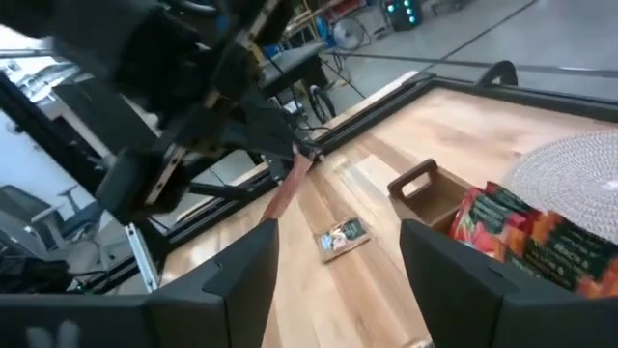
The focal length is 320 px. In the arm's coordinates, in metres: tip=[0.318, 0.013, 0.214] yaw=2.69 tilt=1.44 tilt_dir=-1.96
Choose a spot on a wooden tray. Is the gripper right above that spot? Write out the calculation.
Wooden tray: at (428, 206)
Going straight down, the gripper lands: below the image
Error right in the image ≈ 0.058 m
Error up in the image ≈ 0.257 m
Image right, in the arm's axes = (cos(yaw), sin(yaw)) = (cos(2.69), sin(2.69)) = (-0.900, 0.436)
Image up, in the arm's axes = (-sin(yaw), cos(yaw)) = (-0.436, -0.900)
Move = error right × image right + error up × image up = 0.058 × (-0.900, 0.436) + 0.257 × (-0.436, -0.900) = (-0.164, -0.206) m
New position = tip + move = (0.318, 0.013) + (-0.164, -0.206) = (0.154, -0.193) m
Length of the move = √((-0.164)² + (-0.206)²) = 0.263 m
Lined up (within 0.02 m)? 0.263 ≥ 0.02, so no
